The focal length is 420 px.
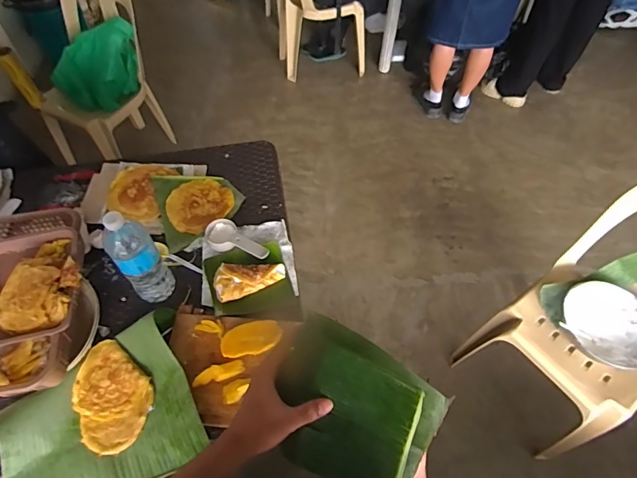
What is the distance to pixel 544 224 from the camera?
5.688ft

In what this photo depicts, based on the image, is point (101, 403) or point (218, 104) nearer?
point (101, 403)

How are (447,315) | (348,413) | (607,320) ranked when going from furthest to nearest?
1. (447,315)
2. (607,320)
3. (348,413)

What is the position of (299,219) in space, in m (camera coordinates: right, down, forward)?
(-0.089, -0.086, 1.869)

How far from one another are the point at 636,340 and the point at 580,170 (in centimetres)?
116.1

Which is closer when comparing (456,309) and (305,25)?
(456,309)

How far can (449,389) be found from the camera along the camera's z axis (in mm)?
1389

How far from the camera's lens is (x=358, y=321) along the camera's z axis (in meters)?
1.528

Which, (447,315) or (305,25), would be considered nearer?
(447,315)

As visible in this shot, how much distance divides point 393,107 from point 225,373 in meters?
1.851

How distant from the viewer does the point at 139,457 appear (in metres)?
0.688

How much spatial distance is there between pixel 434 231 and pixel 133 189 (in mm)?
1200

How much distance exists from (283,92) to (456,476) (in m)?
1.969

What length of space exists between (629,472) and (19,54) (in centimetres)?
308.3

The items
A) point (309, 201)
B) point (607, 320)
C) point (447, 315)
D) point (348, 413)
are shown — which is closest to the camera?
point (348, 413)

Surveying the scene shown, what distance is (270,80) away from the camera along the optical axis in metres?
2.371

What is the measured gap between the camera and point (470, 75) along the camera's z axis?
6.477 feet

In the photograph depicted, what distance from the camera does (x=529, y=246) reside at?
5.676ft

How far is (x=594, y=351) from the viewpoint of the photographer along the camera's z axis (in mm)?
1130

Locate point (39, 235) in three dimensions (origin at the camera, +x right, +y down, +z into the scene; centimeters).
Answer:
(-50.7, -0.7, 74.4)

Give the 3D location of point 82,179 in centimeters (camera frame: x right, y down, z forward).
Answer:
(-59.6, -15.0, 103.3)

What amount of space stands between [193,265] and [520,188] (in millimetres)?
1499

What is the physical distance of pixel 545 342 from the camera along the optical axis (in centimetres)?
117.0
